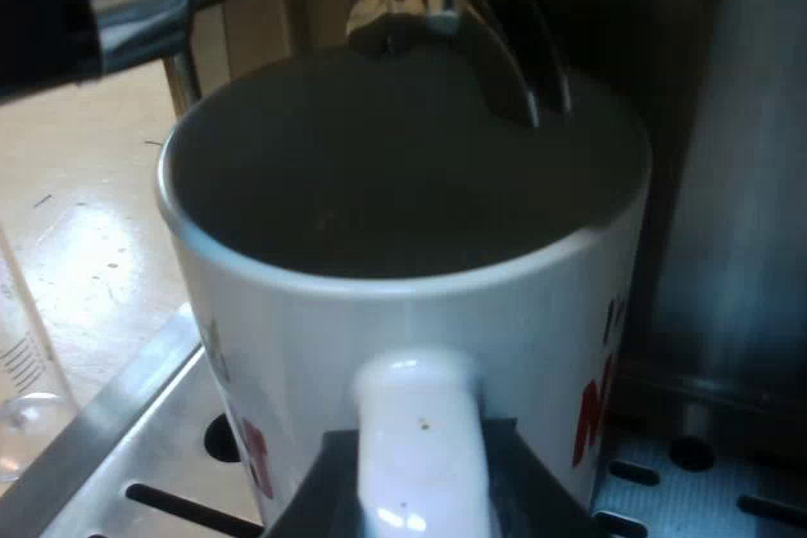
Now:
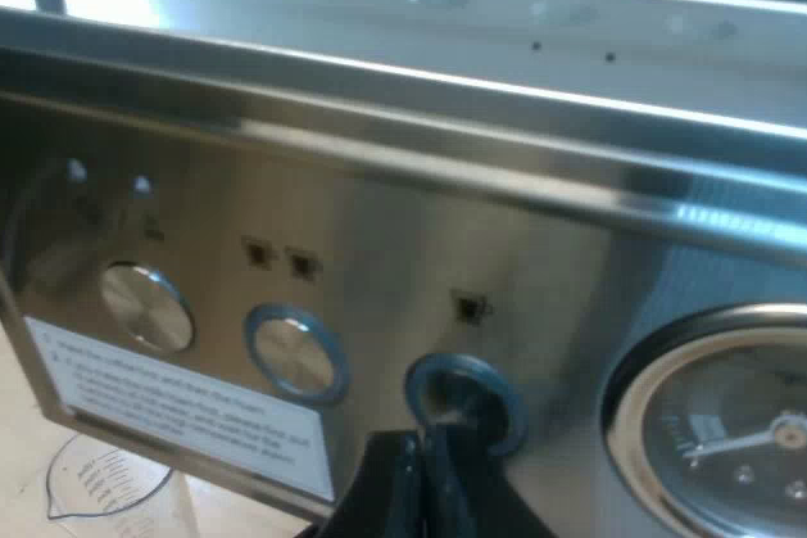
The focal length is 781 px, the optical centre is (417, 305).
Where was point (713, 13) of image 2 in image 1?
out of view
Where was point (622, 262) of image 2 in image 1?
out of view
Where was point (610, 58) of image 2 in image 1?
out of view
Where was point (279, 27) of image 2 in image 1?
out of view
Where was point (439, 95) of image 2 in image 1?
out of view
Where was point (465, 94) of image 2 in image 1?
out of view
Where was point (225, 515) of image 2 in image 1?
[101, 323]
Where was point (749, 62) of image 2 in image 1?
out of view
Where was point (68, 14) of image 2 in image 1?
out of view
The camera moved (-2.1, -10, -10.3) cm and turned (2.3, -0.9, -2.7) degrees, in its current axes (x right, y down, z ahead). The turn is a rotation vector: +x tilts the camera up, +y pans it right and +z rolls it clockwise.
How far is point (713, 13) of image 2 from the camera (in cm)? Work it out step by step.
Match in image 1: out of view, so can't triangulate
Estimated depth: about 10.0 cm
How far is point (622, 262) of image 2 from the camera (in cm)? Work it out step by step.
Match in image 1: out of view, so can't triangulate
Estimated depth: about 9.5 cm
